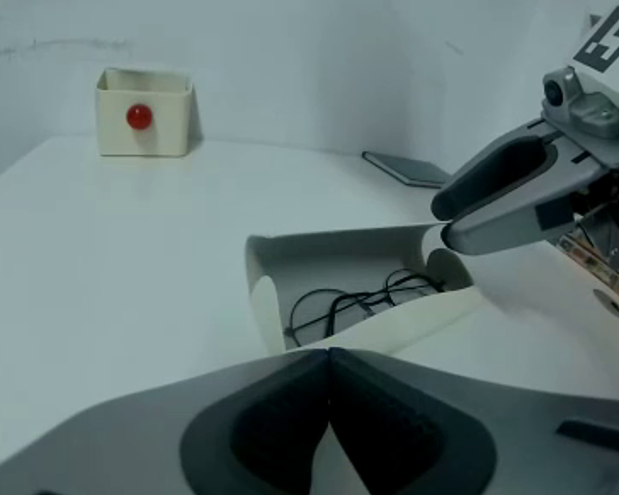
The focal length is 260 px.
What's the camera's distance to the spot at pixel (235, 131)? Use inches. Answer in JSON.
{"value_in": 16.7}
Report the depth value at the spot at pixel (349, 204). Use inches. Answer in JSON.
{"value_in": 12.3}
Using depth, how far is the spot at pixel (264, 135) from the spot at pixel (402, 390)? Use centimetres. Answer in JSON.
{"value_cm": 46.6}
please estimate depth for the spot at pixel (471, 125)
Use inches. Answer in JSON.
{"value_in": 24.3}
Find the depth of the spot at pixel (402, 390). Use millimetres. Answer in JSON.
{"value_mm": 71}
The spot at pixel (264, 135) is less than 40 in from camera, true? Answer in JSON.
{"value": true}
